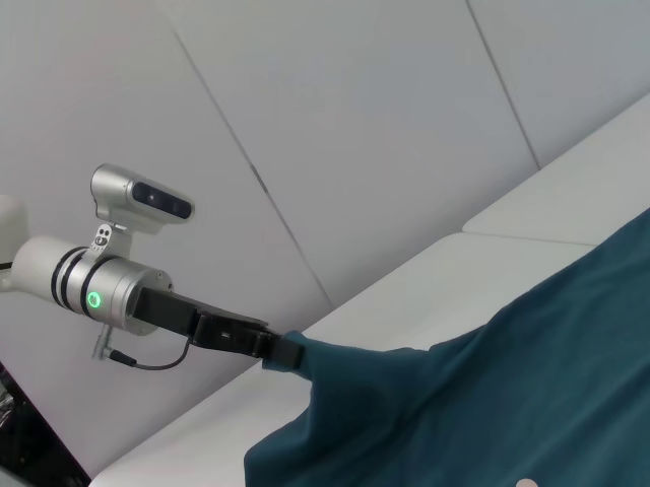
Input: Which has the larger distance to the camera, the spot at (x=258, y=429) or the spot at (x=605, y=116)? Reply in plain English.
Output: It would be the spot at (x=605, y=116).
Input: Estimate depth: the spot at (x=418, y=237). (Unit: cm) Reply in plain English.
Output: Looks like 94.5 cm.
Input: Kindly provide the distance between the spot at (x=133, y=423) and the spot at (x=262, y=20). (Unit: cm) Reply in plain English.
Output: The distance is about 57.2 cm.
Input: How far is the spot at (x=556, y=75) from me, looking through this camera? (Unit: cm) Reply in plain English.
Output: It's roughly 96.1 cm from the lens.
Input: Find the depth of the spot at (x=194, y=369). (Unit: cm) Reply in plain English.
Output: I'd estimate 86.8 cm.
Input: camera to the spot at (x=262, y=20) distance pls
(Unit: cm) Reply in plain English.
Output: Roughly 83.8 cm.
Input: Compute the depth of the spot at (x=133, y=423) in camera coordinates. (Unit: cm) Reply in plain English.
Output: It's roughly 83.6 cm from the lens.
